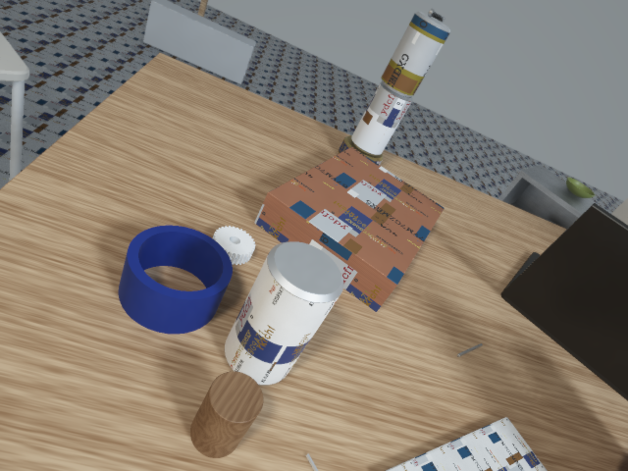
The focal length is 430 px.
Report the depth value at the can @ (283,311).
=> 33.0 centimetres
Which is closer: the spot at (90,382), the box @ (353,221)?
=> the spot at (90,382)
Tell me the distance between the camera and the spot at (173,325).
=> 38.3 centimetres
